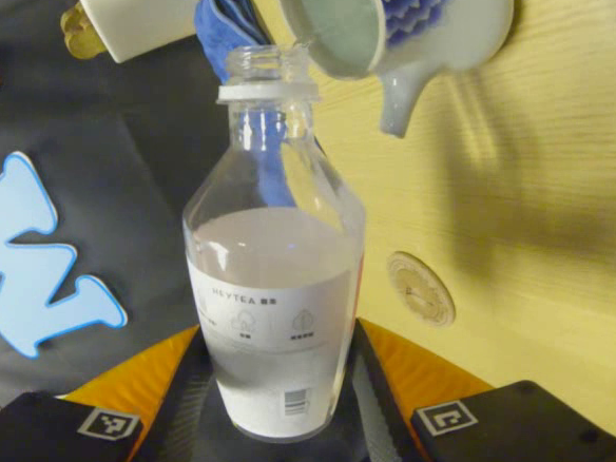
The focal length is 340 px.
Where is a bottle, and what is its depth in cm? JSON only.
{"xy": [273, 273], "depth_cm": 9.0}
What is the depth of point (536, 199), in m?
0.143
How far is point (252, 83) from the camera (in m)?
0.096
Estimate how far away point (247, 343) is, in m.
0.098
